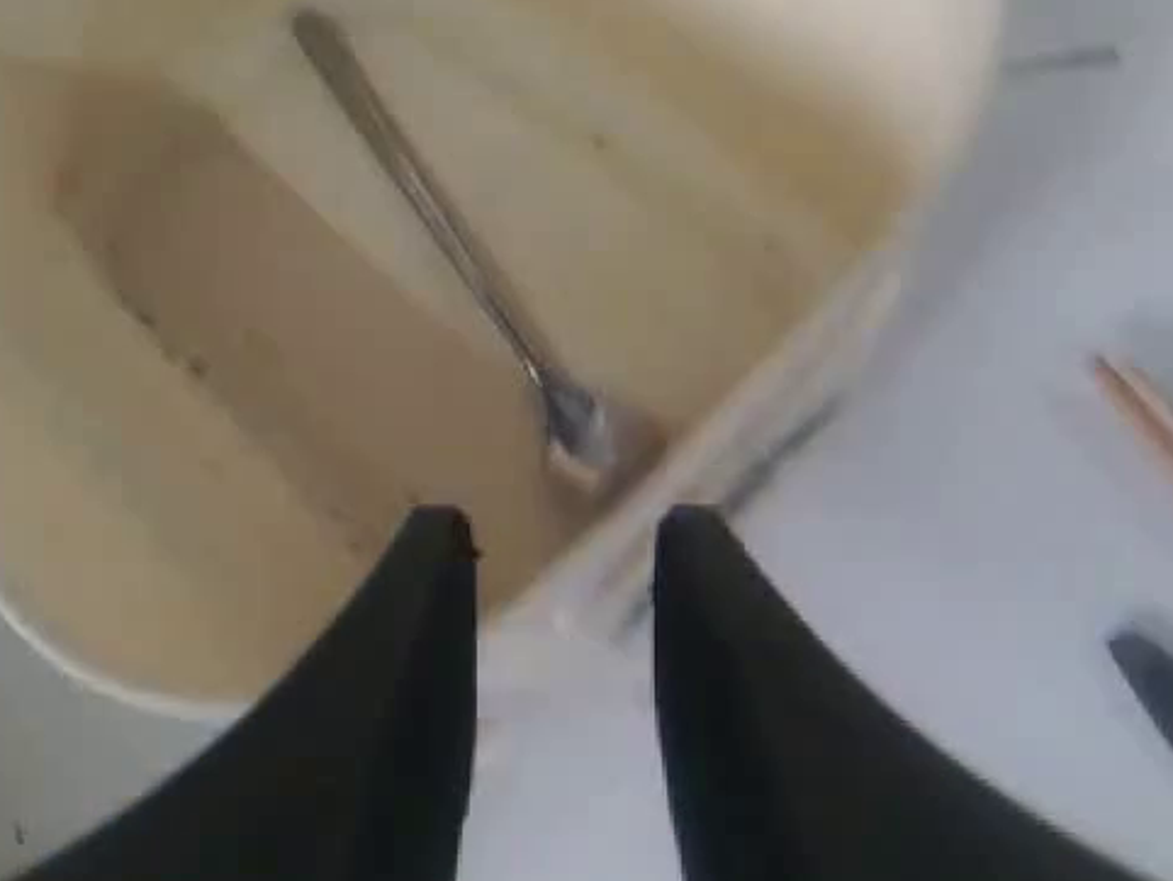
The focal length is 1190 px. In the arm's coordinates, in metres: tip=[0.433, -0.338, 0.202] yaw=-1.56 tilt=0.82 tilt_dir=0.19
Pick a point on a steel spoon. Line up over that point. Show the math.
Steel spoon: at (453, 244)
Where the gripper would land: (696, 740)
Error right in the image ≈ -0.064 m
Error up in the image ≈ 0.135 m
Image right, in the arm's axes = (cos(yaw), sin(yaw)) = (cos(-1.56), sin(-1.56)) = (0.011, -1.000)
Image up, in the arm's axes = (-sin(yaw), cos(yaw)) = (1.000, 0.011)
Move = error right · image right + error up · image up = -0.064 · (0.011, -1.000) + 0.135 · (1.000, 0.011) = (0.134, 0.065) m
Target = tip + move = (0.433, -0.338) + (0.134, 0.065) = (0.567, -0.273) m
Distance to move = √(0.134² + 0.065²) = 0.149 m
Lined up before the move (within 0.02 m)? 0.149 ≥ 0.02, so no
